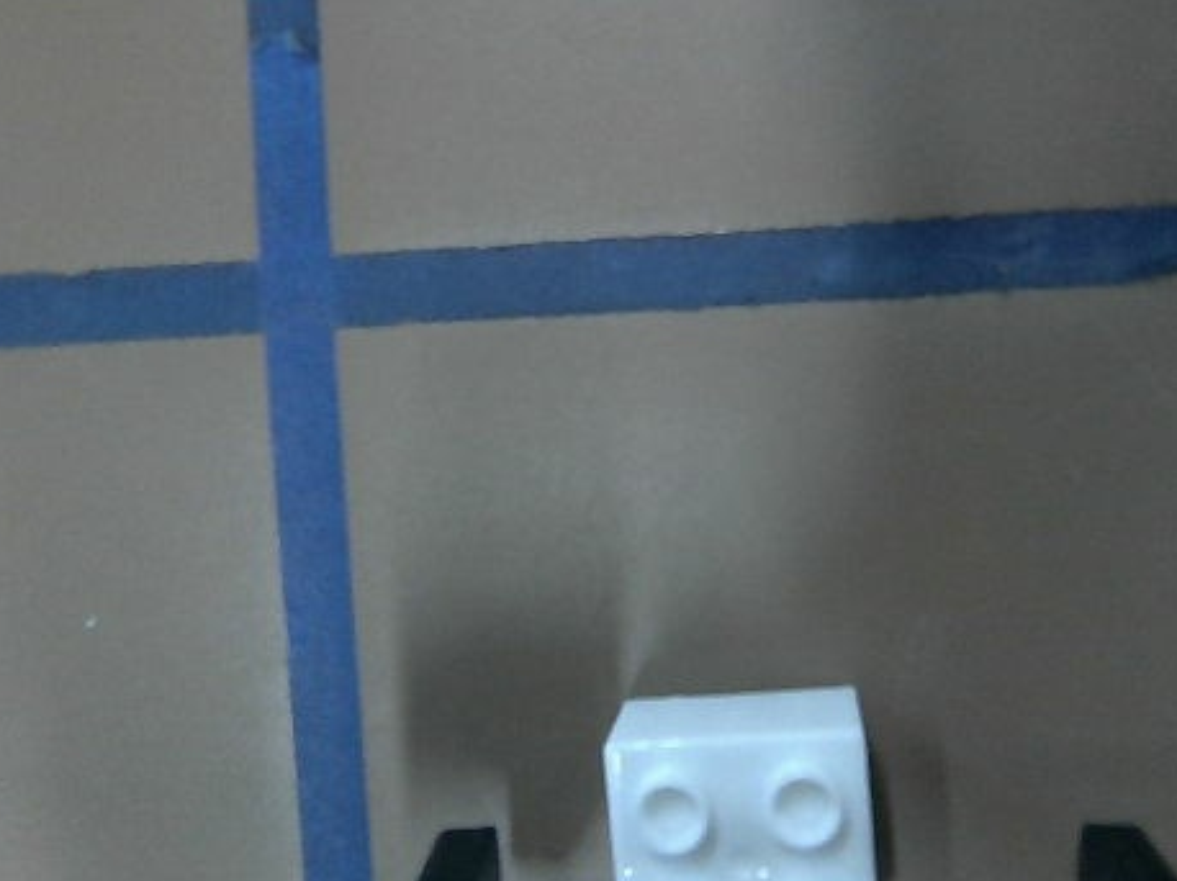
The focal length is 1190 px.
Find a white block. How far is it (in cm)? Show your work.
Location: (736, 789)
Endpoints: (613, 850), (872, 833)
Apparent span = √((872 - 613)² + (850 - 833)²) = 260 px
True span ≈ 3.2 cm
Depth = focal length × true span / apparent span = 1190 × 3.2 / 260 = 14.6 cm
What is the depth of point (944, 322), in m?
0.161
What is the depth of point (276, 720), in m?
0.171
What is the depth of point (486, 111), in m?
0.163
